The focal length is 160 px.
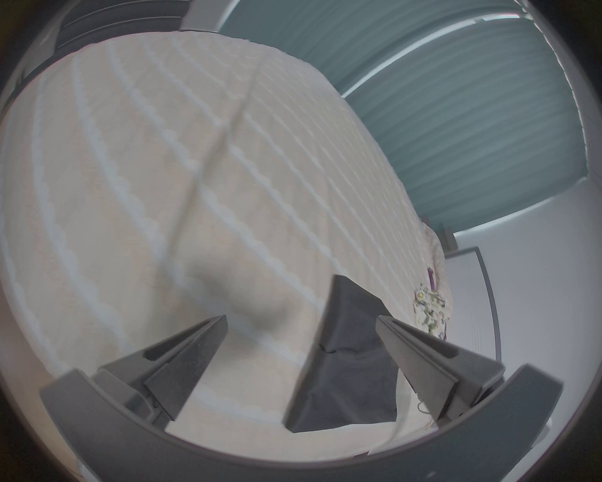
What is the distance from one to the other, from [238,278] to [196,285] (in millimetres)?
42

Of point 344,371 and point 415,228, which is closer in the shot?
point 344,371

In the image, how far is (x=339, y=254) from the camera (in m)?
0.280

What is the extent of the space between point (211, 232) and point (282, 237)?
8.8 cm

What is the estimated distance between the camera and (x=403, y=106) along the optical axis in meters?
0.913

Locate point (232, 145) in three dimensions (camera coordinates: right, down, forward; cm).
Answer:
(-9.3, -13.0, 19.2)

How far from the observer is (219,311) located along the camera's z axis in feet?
0.439

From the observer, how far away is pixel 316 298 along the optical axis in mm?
217

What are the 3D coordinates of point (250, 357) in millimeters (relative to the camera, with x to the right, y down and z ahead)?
(-50, 117, 138)

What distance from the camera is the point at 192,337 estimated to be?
61 mm

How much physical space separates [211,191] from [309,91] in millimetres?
601

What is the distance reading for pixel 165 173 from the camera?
0.128m

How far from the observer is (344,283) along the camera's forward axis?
0.804ft

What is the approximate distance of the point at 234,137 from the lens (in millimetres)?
198

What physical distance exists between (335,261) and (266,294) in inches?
5.40

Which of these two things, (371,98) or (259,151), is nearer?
(259,151)

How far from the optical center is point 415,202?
1436mm

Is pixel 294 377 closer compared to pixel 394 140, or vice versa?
pixel 294 377

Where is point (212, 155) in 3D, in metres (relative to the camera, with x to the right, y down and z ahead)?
(-0.107, -0.104, 0.167)

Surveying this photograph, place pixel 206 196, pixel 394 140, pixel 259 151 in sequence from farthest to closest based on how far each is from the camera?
pixel 394 140 → pixel 259 151 → pixel 206 196

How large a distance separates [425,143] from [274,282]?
5.340 ft

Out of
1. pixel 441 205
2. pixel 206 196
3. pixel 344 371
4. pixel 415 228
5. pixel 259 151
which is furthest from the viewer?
pixel 441 205

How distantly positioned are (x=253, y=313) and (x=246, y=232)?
88mm
